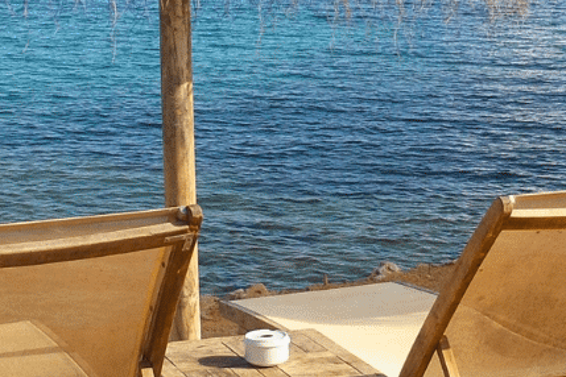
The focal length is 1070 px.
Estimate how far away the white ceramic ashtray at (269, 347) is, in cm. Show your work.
Edges: (244, 347), (289, 347)
Physical size ≈ 13.7 cm
Size in pixels = 289 - 244 = 45 px
Distance = focal length · physical size / size in pixels = 1070 · 13.7 / 45 = 325.8 cm
